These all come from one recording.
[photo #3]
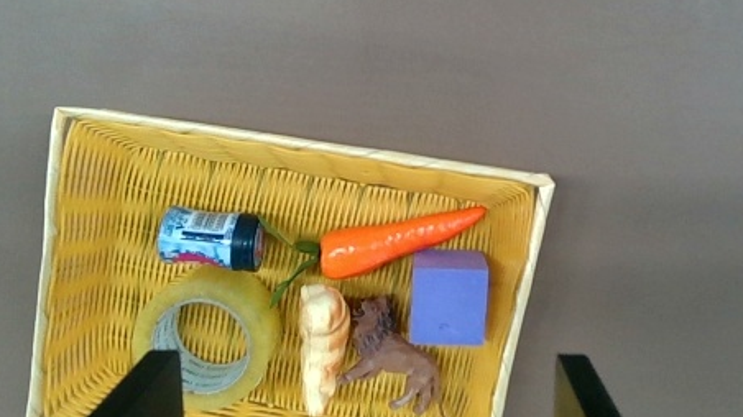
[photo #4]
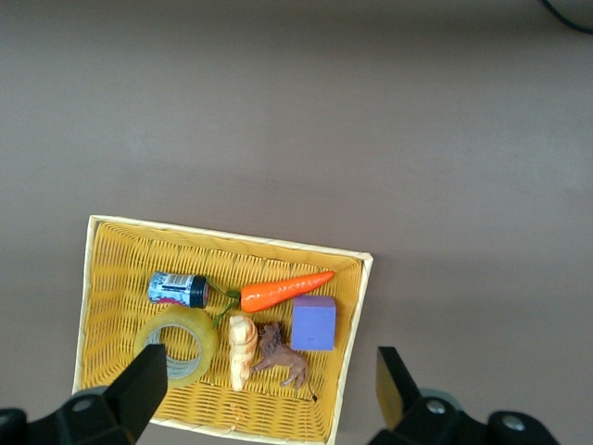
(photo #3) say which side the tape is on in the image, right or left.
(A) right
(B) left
B
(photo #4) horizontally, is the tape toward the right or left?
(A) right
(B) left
B
